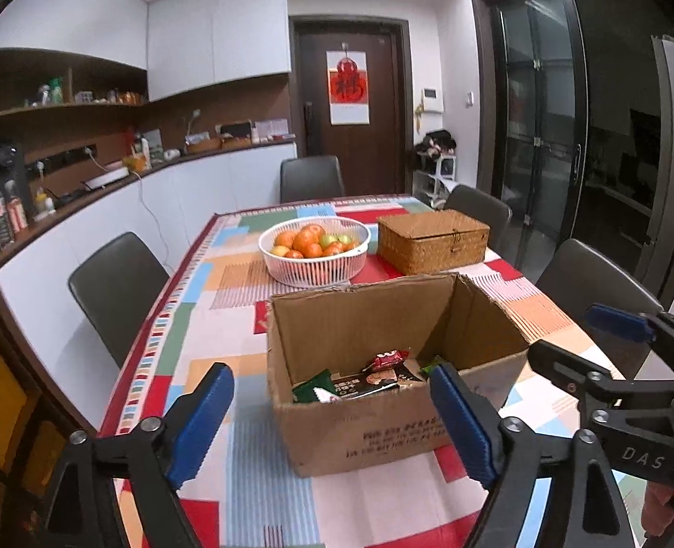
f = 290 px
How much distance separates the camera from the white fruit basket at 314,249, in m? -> 0.590m
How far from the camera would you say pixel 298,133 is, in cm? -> 204.3cm
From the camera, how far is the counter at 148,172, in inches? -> 52.1in
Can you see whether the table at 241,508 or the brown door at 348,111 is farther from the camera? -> The brown door
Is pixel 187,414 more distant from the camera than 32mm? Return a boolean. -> True
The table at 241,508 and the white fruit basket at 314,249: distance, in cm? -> 48.1cm
